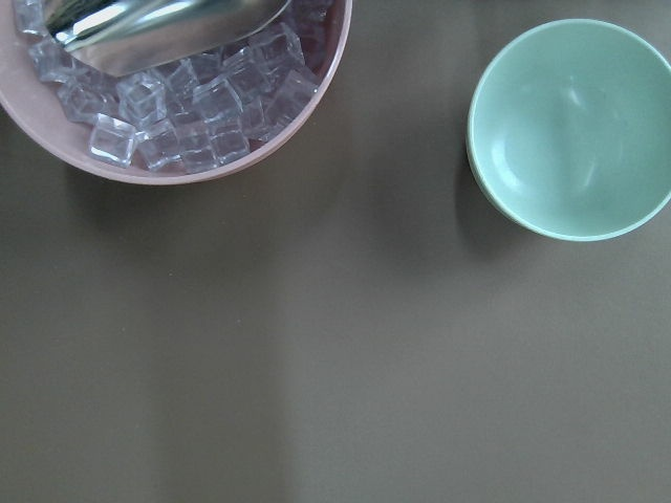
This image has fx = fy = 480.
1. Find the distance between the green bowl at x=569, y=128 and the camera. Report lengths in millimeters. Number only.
338
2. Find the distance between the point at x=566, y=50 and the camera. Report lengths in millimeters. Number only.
309
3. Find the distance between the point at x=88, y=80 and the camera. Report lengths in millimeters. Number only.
289
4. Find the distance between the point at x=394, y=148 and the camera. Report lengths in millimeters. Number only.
347
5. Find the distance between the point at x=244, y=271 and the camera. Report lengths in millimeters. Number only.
344
